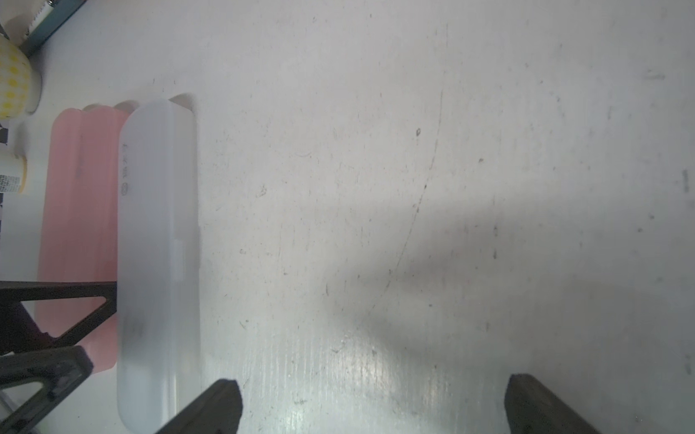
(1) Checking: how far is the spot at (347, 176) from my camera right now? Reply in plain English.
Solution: It's roughly 13.2 cm from the lens.
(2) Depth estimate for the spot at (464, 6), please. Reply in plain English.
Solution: About 11.3 cm.
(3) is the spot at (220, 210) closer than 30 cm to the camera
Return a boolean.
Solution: true
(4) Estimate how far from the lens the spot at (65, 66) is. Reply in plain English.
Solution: Roughly 30.9 cm from the viewpoint.
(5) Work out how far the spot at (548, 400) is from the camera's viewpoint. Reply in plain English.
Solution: The camera is 7.4 cm from the spot at (548, 400).
